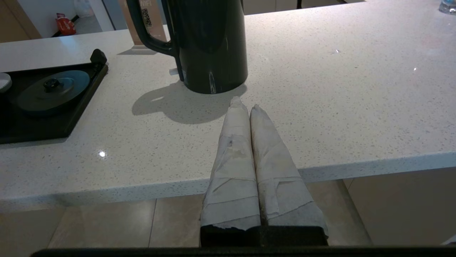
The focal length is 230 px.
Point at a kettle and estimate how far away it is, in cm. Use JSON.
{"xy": [210, 43], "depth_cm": 38.2}
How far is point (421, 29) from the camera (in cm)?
55.7
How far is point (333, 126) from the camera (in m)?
0.36
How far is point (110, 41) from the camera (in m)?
0.67
